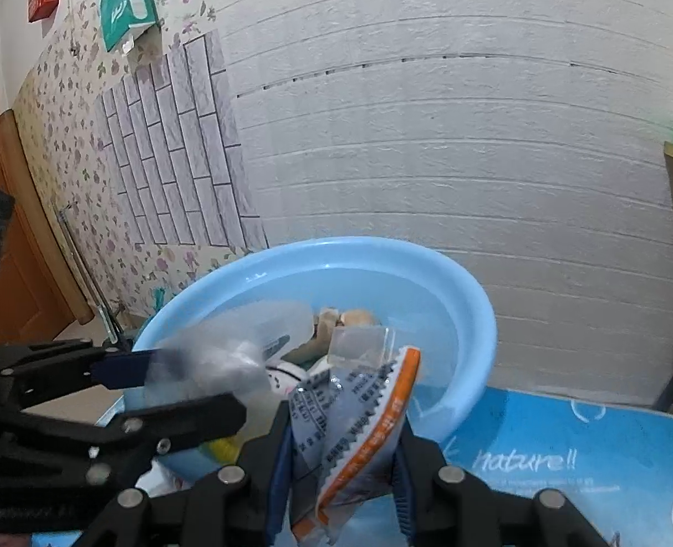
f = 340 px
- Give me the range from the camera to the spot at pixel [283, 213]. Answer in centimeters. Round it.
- About 80 cm from the camera.
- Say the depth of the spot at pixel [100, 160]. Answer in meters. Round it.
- Roughly 0.99 m from the viewpoint.
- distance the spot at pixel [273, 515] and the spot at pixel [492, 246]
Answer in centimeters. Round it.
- approx 66 cm
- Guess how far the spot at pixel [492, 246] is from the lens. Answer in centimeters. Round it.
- About 63 cm.
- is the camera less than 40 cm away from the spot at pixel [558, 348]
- no
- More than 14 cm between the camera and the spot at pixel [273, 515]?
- no
